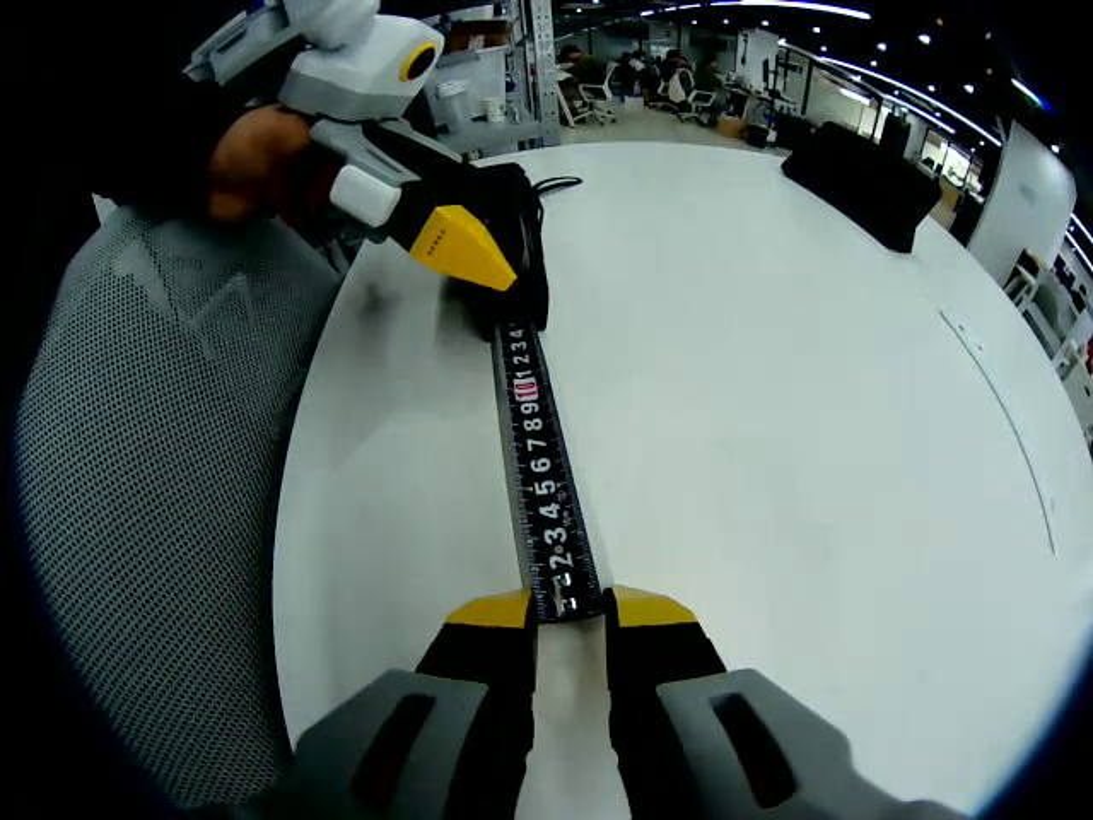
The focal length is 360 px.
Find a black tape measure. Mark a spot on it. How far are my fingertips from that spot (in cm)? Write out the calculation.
Where the fingertips would meet: pixel (571, 584), depth ~ 12.5 cm
Black tape measure: pixel (549, 521), depth ~ 12.7 cm
Ahead = object depth - fingertip depth = 12.7 - 12.5 = 0.2 cm
Right of the fingertips ~ -0.8 cm
Down from the fingertips ~ -2.5 cm
Total distance = sqrt(ahead**2 + right**2 + down**2) = sqrt(0.2**2 + (-0.8)**2 + (-2.5)**2) = 2.6 cm
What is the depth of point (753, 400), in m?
0.167
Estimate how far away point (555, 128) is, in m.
0.736
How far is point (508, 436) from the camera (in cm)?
15.4
